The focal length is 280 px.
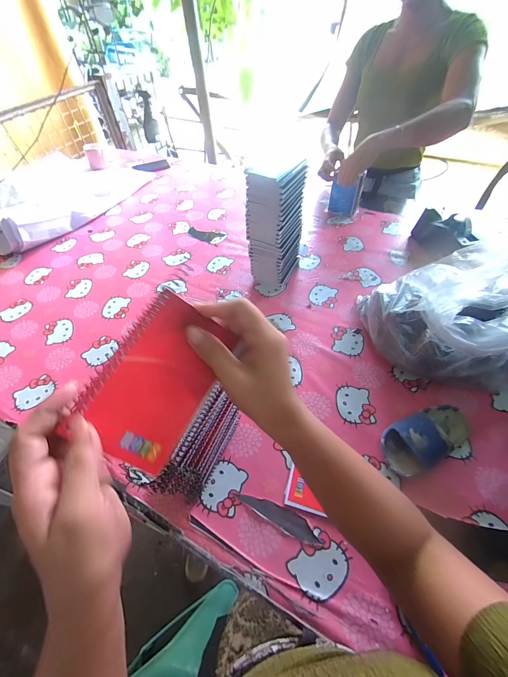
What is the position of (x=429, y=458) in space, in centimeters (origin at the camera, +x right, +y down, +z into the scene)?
(28.5, 19.4, 45.9)

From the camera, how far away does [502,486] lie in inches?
17.88

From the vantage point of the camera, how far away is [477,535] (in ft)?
1.373

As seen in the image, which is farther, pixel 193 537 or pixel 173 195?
pixel 173 195

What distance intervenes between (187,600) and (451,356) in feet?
4.133

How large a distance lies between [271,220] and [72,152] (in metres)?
1.448

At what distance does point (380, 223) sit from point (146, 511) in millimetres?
1040

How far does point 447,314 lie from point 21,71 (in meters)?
2.132

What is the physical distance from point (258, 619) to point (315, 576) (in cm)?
17.7

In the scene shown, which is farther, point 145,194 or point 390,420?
point 145,194

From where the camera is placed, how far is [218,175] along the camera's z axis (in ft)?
4.126

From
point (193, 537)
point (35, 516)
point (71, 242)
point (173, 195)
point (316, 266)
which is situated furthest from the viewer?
point (173, 195)

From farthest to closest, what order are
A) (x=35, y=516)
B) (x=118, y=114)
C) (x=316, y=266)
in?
(x=118, y=114), (x=316, y=266), (x=35, y=516)

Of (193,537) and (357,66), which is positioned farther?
(357,66)

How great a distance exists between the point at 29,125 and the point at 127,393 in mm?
1762

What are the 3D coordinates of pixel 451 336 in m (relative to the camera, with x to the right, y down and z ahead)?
(0.310, -0.004, 0.446)

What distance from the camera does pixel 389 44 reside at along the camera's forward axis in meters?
0.935

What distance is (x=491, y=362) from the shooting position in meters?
0.521

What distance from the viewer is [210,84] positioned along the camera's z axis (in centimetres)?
178.5

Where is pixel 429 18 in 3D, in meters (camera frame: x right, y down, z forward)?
(0.504, -0.919, 0.816)

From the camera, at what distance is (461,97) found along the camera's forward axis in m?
0.780

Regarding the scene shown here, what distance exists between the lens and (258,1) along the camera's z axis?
146.0cm

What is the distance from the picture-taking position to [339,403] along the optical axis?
566 millimetres
